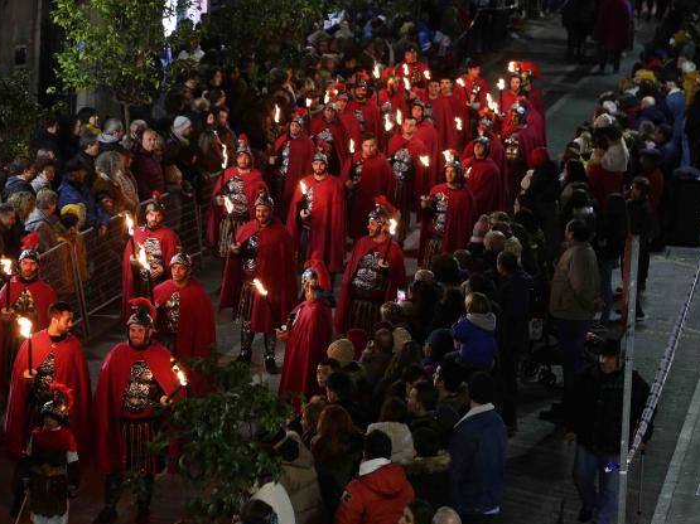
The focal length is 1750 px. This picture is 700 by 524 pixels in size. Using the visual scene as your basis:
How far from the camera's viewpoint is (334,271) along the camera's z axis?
63.9 ft

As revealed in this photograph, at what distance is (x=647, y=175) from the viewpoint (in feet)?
69.7

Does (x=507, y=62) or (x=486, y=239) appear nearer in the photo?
(x=486, y=239)

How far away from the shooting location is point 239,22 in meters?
25.5

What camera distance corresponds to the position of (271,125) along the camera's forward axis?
2301 centimetres

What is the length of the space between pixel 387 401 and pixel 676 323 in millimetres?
7433

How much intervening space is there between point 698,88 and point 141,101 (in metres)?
9.64

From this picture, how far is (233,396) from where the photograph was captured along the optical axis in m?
9.94

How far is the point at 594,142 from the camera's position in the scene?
2154 cm

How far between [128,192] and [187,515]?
894cm

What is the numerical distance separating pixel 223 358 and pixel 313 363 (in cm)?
278

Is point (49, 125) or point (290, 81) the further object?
point (290, 81)

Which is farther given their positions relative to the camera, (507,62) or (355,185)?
(507,62)

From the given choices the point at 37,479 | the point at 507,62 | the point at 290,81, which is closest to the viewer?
the point at 37,479

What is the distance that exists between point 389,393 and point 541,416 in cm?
334

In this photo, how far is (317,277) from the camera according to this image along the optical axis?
14.7 meters

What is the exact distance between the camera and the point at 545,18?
4366 centimetres

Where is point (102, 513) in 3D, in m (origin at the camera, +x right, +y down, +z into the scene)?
(-1.88, 1.91, 13.28)

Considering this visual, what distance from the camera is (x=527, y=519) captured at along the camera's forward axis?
1385 centimetres

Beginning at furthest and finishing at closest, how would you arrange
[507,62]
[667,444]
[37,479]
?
[507,62]
[667,444]
[37,479]

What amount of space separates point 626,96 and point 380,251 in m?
10.8

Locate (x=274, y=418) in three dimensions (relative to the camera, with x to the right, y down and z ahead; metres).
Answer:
(-0.43, 0.90, 10.06)

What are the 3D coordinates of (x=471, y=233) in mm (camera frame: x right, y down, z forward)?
(1305, -307, 18942)
